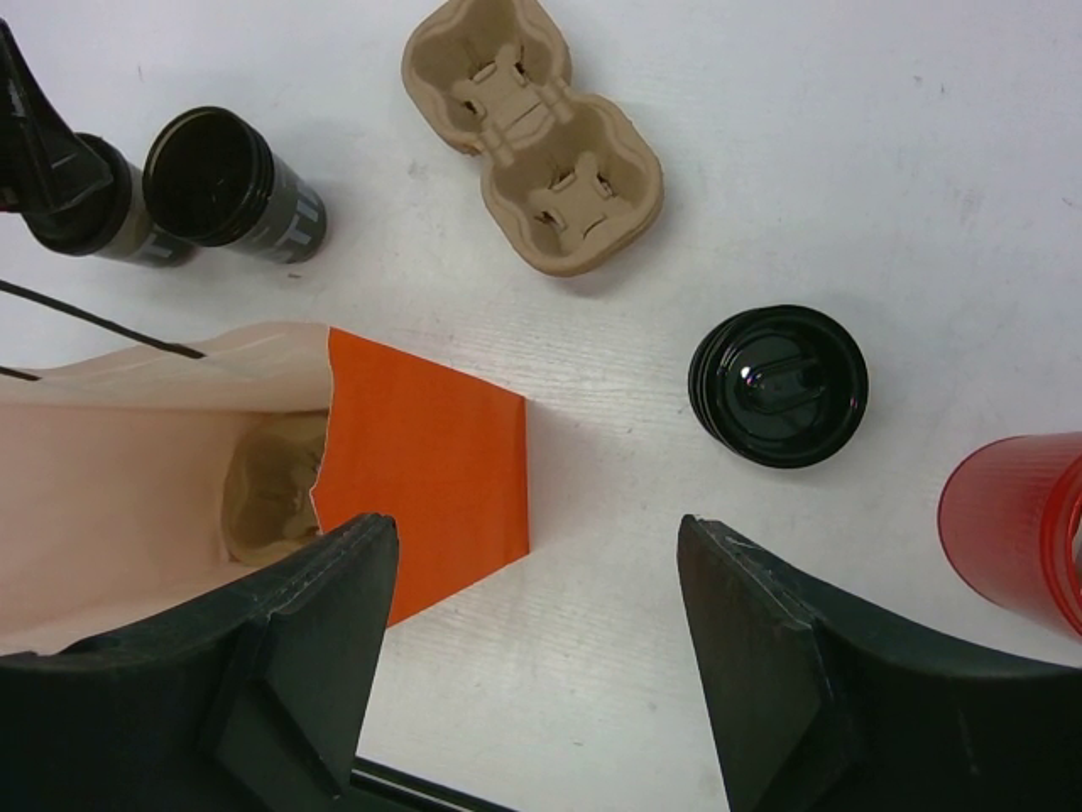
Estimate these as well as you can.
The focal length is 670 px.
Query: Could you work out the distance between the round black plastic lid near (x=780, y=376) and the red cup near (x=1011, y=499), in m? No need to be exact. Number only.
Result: 0.13
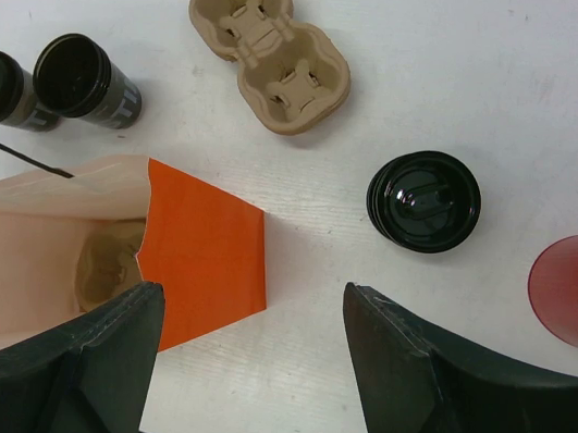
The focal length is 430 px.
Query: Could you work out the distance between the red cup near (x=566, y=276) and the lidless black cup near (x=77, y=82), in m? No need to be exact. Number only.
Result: 0.50
